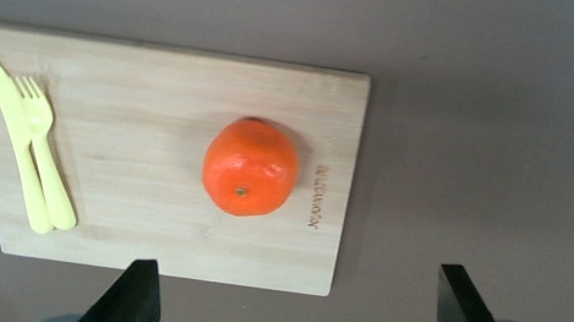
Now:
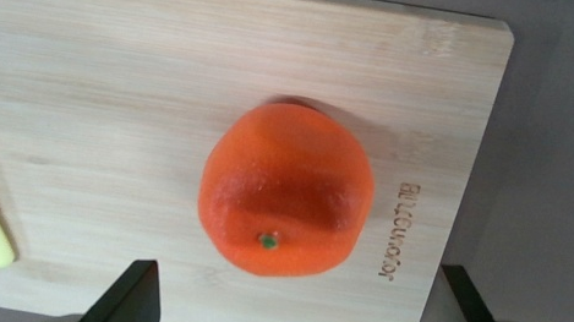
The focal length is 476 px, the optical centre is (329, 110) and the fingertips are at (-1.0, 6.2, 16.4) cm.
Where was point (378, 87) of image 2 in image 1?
[300, 111]
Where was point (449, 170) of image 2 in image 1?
[343, 157]
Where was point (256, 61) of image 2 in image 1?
[232, 97]
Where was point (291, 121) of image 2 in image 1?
[252, 129]
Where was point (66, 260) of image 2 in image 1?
[109, 223]
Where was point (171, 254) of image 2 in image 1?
[179, 216]
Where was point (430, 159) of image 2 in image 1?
[332, 151]
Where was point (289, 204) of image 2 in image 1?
[251, 171]
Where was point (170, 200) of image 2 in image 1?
[180, 180]
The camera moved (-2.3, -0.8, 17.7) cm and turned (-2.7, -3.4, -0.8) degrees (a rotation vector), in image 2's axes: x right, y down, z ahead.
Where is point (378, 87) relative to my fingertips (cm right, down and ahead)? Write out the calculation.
In image 1: (300, 111)
Lens distortion: small
Without the rotation = (300, 111) rotated by (2.7, 3.4, 0.8) degrees = (328, 88)
Disparity in x = 328 - 378 = -50 px
Pixels from centre = 328 - 329 = -1 px
Depth = (focal length · move right - pixels from centre · move ahead) / disparity = (476 · (-2.3) - (-1) · 17.7) / (-50) = (-1094.8 - (-17.7)) / (-50) = -1077.1 / (-50) = 21.5 cm
Right of the camera = (x - centre x) · depth / focal length = (378 - 329) · 21.5 / 476 = 2.2 cm
Down from the camera = (y - centre y) · depth / focal length = (87 - 110) · 21.5 / 476 = -1.0 cm
Offset = (right, down, depth) - fingertips = (2.2, -1.0, 21.5) - (-1.0, 6.2, 16.4) = (3.2, -7.2, 5.1) cm
Would the fingertips close on that exact spot? no
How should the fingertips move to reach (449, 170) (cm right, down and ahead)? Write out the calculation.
In image 1: (343, 157)
Lens distortion: small
Without the rotation = (343, 157) rotated by (2.7, 3.4, 0.8) degrees = (371, 135)
Disparity in x = 371 - 449 = -78 px
Pixels from centre = 371 - 329 = 42 px
Depth = (focal length · move right - pixels from centre · move ahead) / disparity = (476 · (-2.3) - 42 · 17.7) / (-78) = (-1094.8 - 743.4) / (-78) = -1838.2 / (-78) = 23.6 cm
Right of the camera = (x - centre x) · depth / focal length = (449 - 329) · 23.6 / 476 = 5.9 cm
Down from the camera = (y - centre y) · depth / focal length = (170 - 110) · 23.6 / 476 = 3.0 cm
Offset = (right, down, depth) - fingertips = (5.9, 3.0, 23.6) - (-1.0, 6.2, 16.4) = (6.9, -3.2, 7.2) cm
Would the fingertips close on that exact spot? no
